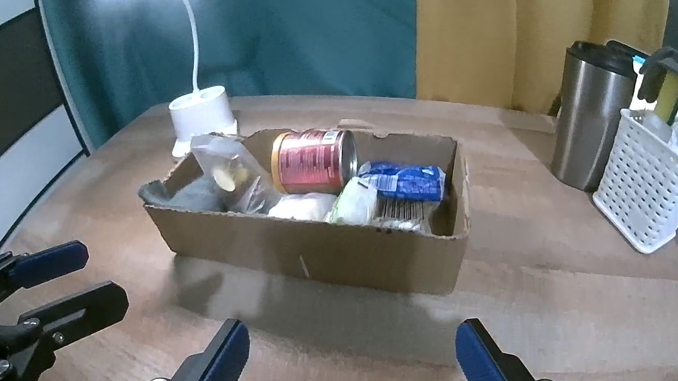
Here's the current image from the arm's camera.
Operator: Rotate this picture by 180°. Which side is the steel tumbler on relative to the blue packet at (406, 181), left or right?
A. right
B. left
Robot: B
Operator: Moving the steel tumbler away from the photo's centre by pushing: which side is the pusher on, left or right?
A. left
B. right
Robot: A
